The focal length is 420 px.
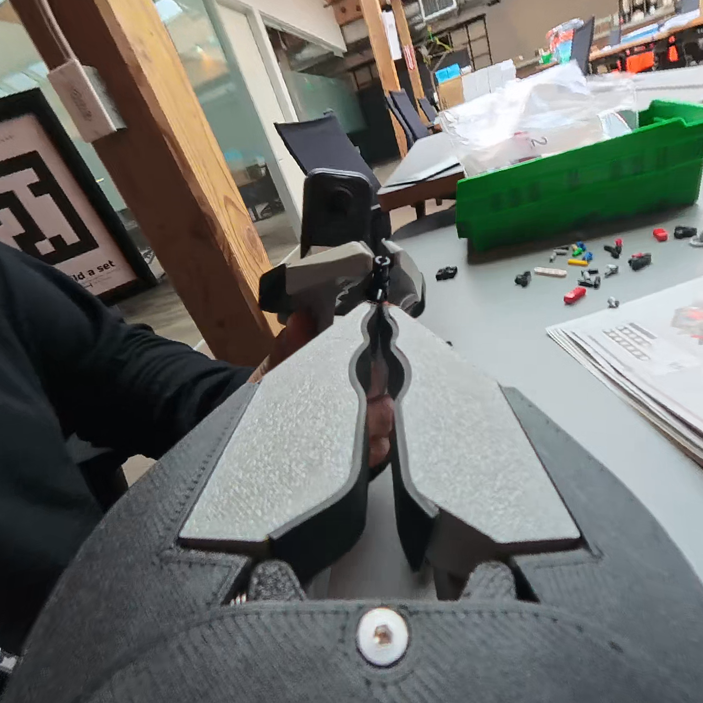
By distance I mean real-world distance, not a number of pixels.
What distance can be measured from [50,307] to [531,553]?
419 millimetres

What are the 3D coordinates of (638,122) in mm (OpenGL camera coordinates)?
(433, 344, -599)

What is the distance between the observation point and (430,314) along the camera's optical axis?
468 mm

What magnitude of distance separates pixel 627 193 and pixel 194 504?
0.589 meters

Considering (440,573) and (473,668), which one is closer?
(473,668)

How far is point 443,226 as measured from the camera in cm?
75.7

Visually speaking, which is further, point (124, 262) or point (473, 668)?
point (124, 262)

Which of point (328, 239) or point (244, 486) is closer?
point (244, 486)

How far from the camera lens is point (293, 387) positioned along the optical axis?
0.317 ft

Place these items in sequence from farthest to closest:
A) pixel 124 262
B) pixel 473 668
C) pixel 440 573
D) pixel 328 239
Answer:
pixel 124 262 > pixel 328 239 > pixel 440 573 > pixel 473 668

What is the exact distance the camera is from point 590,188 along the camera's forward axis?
492 mm

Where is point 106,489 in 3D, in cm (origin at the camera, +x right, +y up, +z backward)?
(-28.9, -16.5, -52.8)

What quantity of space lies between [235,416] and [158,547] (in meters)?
0.029

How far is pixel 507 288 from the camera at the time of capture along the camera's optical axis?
45.7 cm

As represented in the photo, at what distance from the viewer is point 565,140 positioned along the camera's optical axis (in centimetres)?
55.7

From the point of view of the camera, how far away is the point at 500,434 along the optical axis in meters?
0.081

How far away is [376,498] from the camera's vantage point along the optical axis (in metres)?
0.271

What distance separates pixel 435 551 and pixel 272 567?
0.091 ft

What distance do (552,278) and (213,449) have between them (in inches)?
17.59

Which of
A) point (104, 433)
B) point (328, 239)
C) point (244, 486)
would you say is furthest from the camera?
point (104, 433)

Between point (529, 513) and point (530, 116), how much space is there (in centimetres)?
67.8

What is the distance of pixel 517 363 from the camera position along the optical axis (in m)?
0.335

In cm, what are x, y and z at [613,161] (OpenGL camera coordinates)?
(30.7, 22.1, -46.8)
